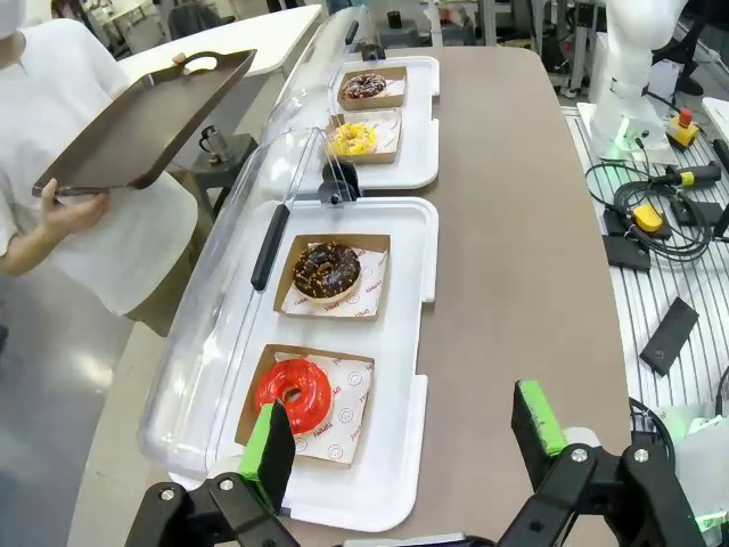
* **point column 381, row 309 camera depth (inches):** 21.0
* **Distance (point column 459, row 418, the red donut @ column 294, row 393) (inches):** 7.6
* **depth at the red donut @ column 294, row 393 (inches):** 17.8
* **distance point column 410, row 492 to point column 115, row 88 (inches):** 30.7
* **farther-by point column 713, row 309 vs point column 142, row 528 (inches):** 21.3
